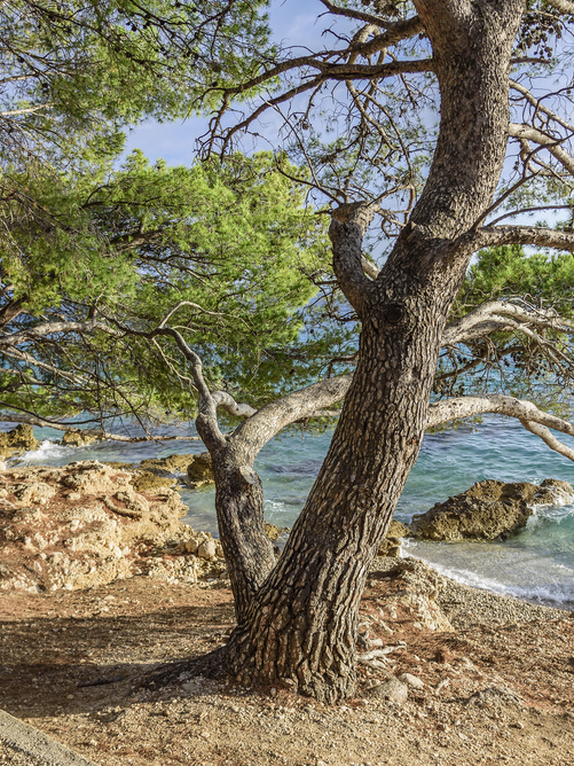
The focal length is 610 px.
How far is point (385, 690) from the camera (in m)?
3.312
